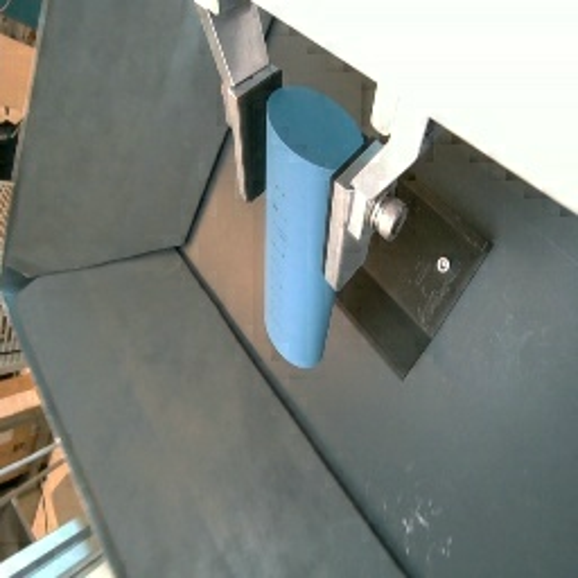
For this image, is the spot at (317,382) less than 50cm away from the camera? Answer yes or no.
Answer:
Yes.
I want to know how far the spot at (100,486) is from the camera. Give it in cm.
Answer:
About 37.1cm.
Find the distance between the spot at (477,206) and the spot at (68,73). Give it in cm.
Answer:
About 43.4cm.
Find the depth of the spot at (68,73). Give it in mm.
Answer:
About 391mm.
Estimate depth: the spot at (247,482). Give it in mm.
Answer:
About 365mm.
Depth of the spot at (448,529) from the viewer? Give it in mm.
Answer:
About 315mm.
